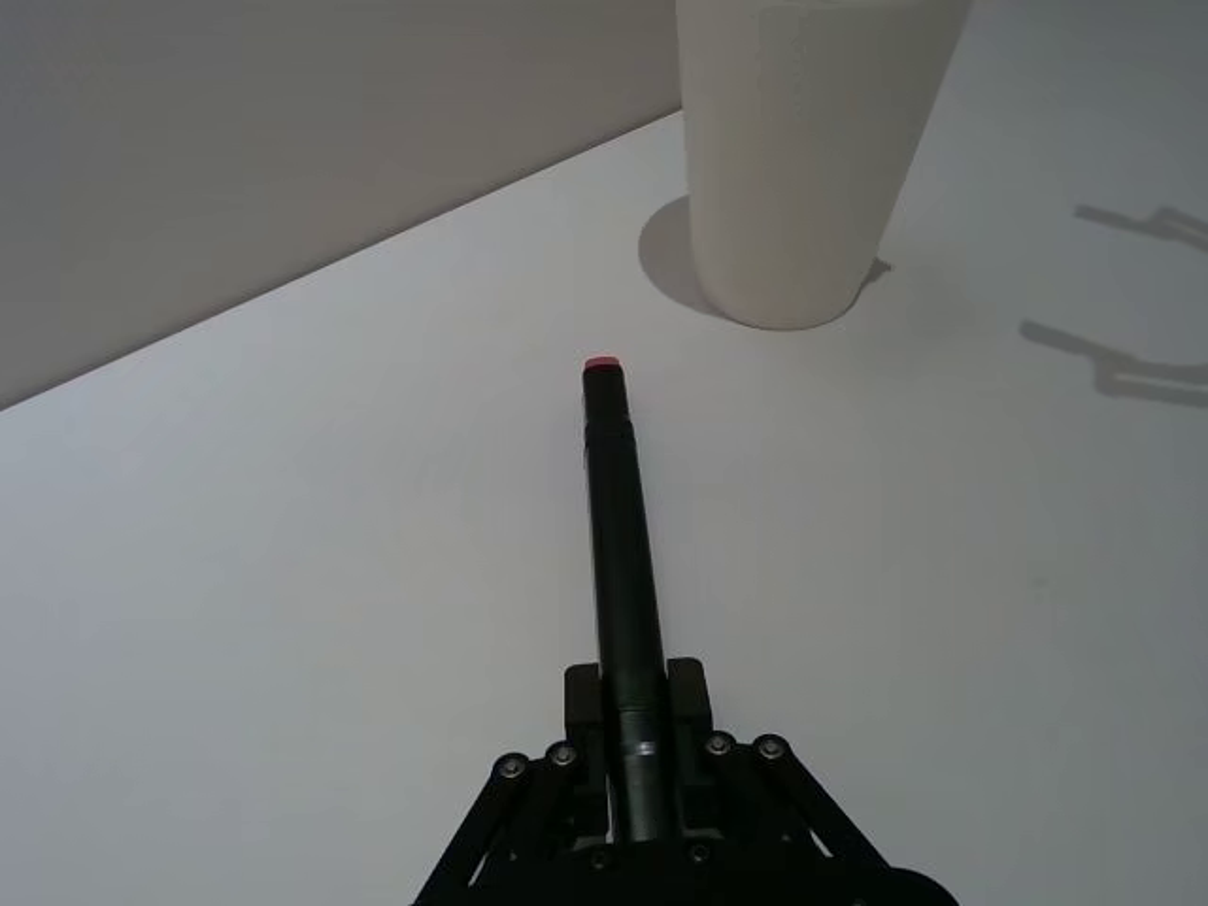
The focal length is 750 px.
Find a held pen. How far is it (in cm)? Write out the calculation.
Location: (620, 538)
Opposite edges: (596, 602), (656, 597)
Size in pixels = sqrt((656 - 596)^2 + (602 - 597)^2) = 60 px
Real size: about 1.4 cm
Depth = focal length * real size / size in pixels = 750 * 1.4 / 60 = 17.5 cm
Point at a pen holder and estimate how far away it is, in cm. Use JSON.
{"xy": [814, 150], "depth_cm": 20.5}
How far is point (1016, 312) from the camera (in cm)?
27.0
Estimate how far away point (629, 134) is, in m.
0.37
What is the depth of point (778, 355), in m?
0.26
